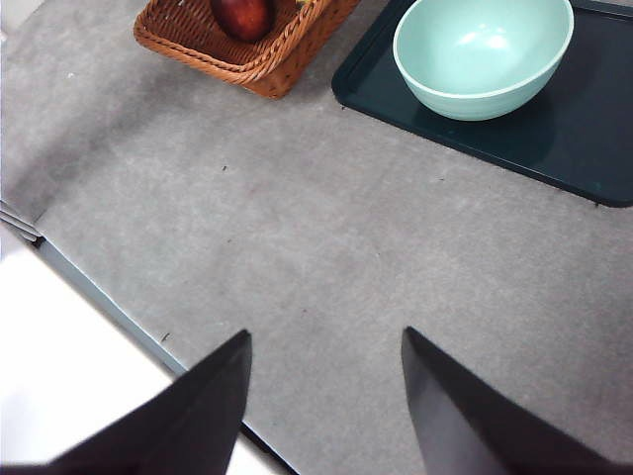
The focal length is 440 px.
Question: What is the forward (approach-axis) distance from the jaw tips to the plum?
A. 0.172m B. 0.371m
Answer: B

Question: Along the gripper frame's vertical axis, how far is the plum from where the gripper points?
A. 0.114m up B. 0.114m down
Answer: A

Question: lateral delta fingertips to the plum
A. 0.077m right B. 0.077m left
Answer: B

